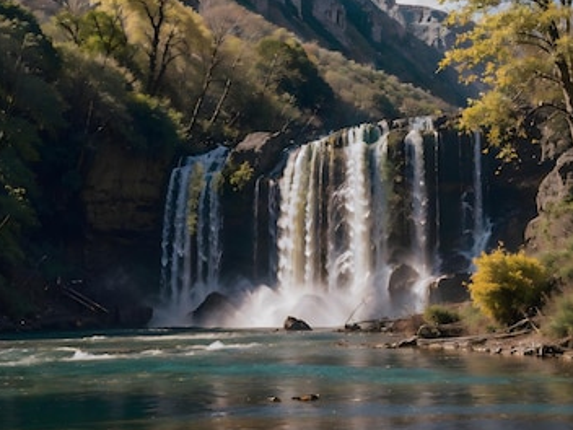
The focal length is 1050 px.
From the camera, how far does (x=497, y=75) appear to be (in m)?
28.1

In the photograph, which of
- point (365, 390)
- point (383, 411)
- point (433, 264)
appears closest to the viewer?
point (383, 411)

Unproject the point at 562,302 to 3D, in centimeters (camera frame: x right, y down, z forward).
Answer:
(645, 204, 2442)

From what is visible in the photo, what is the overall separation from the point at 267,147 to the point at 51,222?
1334 centimetres

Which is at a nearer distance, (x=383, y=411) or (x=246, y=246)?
(x=383, y=411)

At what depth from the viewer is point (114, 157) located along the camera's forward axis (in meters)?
62.8

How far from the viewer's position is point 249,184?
60.0m

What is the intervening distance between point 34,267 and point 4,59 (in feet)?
37.7

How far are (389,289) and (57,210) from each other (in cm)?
2149

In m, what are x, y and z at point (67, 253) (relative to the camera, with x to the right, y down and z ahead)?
(-12.68, 2.21, 61.32)

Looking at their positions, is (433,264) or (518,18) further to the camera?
(433,264)

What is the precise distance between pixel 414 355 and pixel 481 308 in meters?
4.28

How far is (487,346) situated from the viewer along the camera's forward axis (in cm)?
2674

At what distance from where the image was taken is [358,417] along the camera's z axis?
1386cm

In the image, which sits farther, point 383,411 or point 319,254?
point 319,254

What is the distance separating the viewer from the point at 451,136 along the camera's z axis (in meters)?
54.7

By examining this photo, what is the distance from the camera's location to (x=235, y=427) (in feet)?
43.3

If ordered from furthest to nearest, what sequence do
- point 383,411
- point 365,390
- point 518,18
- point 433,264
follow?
point 433,264 > point 518,18 > point 365,390 > point 383,411

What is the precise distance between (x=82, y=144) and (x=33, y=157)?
227 inches

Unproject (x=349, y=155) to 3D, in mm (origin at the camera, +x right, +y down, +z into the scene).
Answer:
(3395, -3217, 56756)

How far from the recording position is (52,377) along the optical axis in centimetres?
2153

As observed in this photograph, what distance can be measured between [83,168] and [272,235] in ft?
40.1

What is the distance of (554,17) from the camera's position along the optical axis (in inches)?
1037
